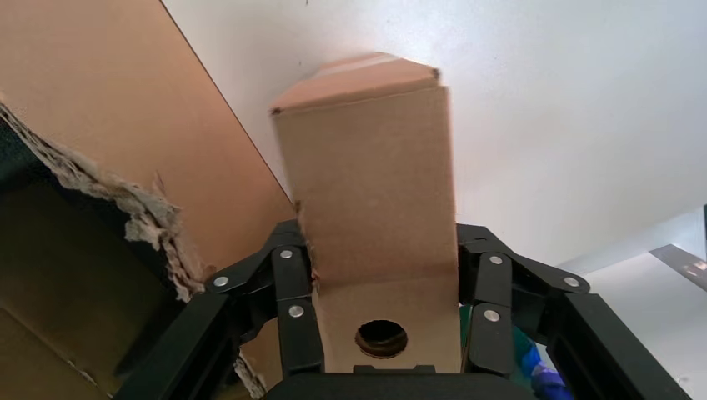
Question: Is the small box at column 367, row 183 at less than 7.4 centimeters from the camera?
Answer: No

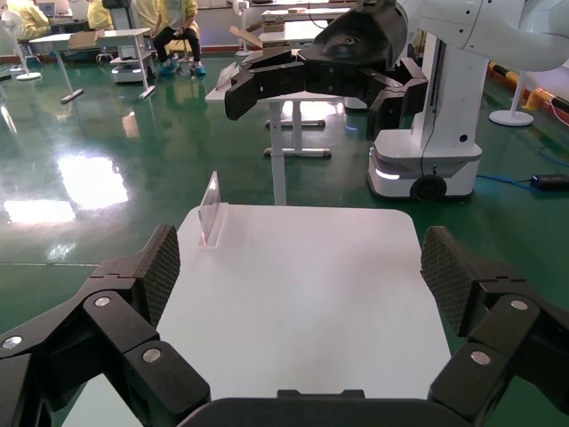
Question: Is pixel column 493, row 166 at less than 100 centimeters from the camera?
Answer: No

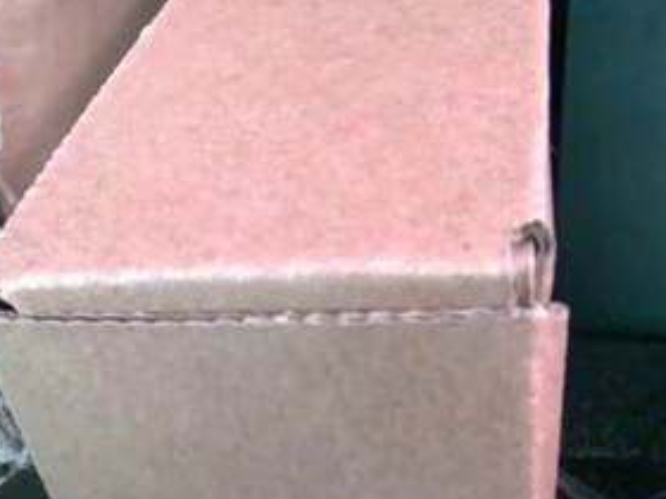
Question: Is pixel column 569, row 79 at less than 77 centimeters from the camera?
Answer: Yes

